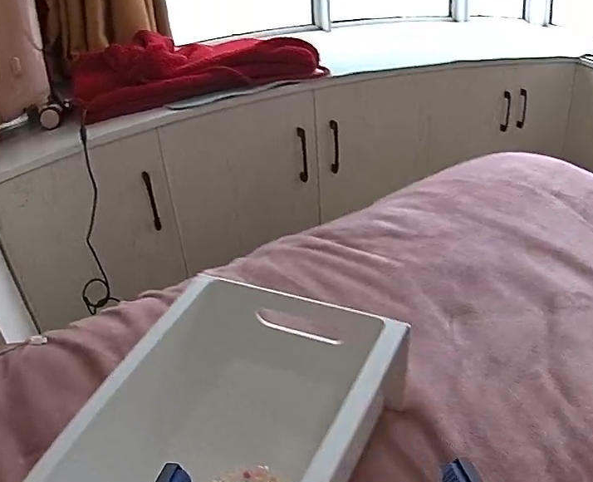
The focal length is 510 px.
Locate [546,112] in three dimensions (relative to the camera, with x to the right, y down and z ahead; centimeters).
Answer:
(80.3, -45.6, 151.0)

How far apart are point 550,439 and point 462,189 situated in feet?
1.384

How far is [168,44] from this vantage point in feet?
3.550

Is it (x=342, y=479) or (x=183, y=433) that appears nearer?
(x=342, y=479)

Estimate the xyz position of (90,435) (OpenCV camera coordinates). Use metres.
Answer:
(-0.144, 0.128, 0.313)

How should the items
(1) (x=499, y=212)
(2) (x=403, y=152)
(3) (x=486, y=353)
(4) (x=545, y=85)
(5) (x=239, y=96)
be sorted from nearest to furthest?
(3) (x=486, y=353), (1) (x=499, y=212), (5) (x=239, y=96), (2) (x=403, y=152), (4) (x=545, y=85)

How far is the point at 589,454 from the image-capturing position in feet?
1.117

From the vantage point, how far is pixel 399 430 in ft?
1.284

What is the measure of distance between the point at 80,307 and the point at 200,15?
0.994 meters

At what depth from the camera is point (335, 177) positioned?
120.8 centimetres

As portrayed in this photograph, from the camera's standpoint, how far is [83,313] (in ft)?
3.290

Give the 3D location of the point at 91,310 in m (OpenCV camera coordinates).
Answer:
(-0.427, 0.131, 0.999)

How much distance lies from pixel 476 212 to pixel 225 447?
0.444 metres

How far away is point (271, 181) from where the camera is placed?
1.125 meters

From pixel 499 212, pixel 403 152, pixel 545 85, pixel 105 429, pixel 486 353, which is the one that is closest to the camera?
pixel 105 429

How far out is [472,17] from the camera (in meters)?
2.044

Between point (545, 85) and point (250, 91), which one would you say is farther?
point (545, 85)

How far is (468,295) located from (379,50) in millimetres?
1013

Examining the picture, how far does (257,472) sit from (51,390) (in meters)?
0.237

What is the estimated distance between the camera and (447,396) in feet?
1.351

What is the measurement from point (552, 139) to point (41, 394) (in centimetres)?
168.1

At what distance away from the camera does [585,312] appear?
475 millimetres
